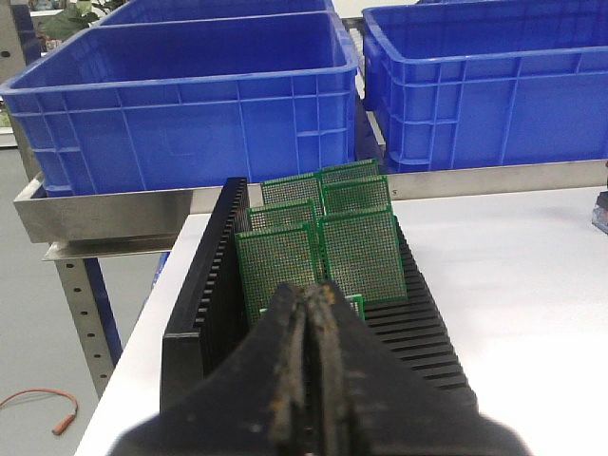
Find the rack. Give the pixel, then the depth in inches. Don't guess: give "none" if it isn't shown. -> (199,285), 11.9 inches
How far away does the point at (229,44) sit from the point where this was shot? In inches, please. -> 32.0
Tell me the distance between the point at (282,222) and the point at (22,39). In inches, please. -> 20.5
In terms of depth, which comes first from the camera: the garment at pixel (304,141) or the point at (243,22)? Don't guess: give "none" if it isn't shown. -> none
